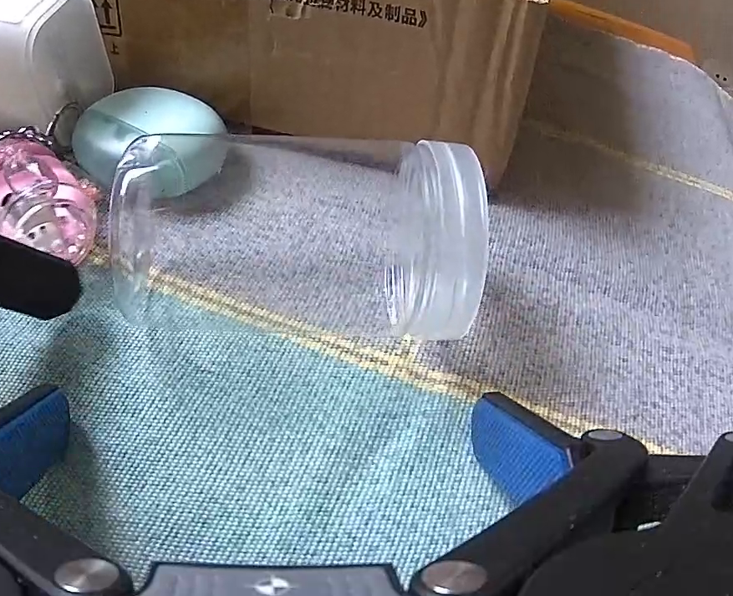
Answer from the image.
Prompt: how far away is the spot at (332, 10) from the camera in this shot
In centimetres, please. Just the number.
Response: 18.8

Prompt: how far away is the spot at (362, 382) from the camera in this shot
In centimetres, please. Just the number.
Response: 16.7

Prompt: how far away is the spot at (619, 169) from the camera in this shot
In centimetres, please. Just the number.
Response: 25.7

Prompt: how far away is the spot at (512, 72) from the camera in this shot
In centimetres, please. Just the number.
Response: 18.6

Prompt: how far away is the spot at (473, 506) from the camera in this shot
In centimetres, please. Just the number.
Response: 14.5

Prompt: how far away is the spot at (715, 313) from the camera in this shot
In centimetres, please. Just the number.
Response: 20.1

